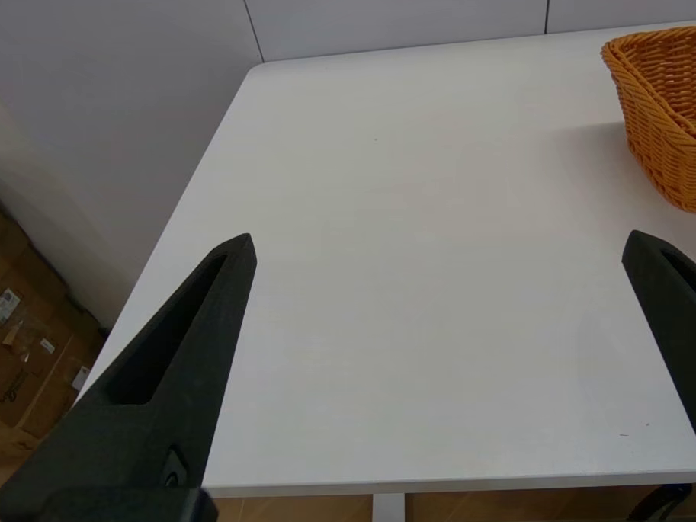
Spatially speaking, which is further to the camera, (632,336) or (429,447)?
(632,336)

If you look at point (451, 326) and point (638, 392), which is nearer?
point (638, 392)

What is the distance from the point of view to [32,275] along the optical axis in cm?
107.7

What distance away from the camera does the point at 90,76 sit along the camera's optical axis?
0.749m

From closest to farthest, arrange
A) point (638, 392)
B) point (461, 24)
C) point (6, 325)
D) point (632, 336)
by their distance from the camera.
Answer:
point (638, 392)
point (632, 336)
point (461, 24)
point (6, 325)

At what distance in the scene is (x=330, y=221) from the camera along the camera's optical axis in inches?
17.53

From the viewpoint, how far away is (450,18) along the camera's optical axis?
0.642 m

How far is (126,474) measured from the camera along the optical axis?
0.066 m

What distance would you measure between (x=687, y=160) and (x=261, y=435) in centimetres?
34.4

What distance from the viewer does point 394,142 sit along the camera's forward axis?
1.700ft

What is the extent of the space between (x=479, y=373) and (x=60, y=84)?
0.745 m

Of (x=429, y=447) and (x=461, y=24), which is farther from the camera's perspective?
(x=461, y=24)

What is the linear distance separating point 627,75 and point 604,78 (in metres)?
0.195

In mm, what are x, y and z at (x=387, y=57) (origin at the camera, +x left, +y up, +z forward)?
(-55, 274, 663)

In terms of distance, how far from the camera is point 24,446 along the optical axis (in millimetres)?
1091

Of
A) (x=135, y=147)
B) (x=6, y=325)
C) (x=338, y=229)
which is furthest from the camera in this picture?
(x=6, y=325)

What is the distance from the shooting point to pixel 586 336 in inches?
12.44

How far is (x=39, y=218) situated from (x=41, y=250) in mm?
96

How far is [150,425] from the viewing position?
7.3 centimetres

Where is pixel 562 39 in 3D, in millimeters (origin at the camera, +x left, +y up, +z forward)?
(-286, 297, 626)

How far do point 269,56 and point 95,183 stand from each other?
0.397m

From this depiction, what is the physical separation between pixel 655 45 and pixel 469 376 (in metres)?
0.350

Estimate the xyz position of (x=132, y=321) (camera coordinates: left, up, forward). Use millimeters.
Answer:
(164, -47, 400)
